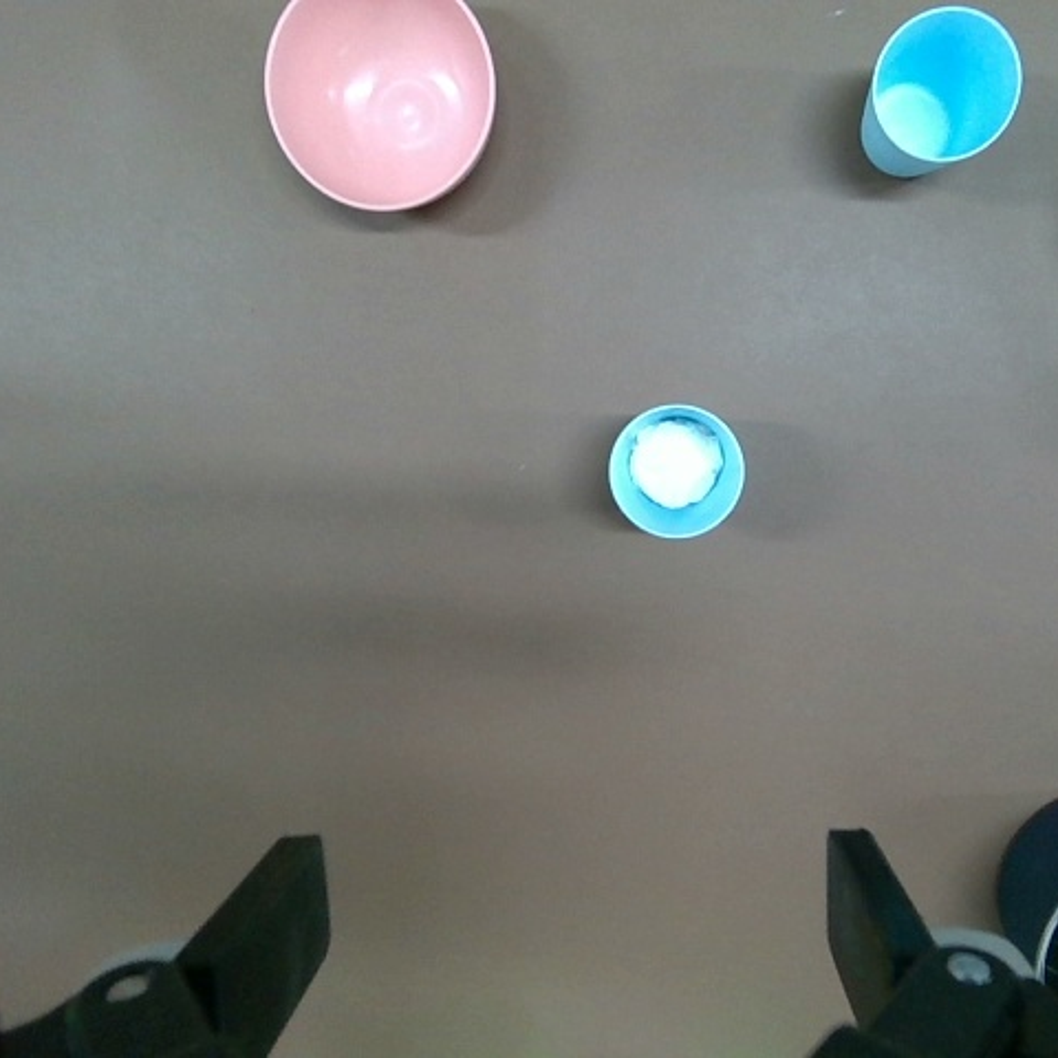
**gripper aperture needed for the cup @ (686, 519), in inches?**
3.2 in.

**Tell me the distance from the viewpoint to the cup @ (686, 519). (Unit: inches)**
21.1 in.

